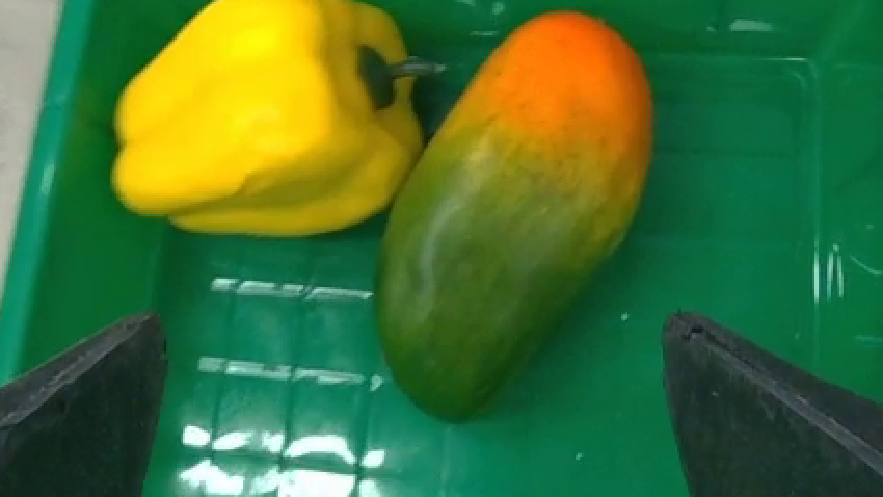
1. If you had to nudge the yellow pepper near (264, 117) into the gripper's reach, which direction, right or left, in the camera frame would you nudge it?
right
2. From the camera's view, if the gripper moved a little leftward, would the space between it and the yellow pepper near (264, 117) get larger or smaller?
smaller
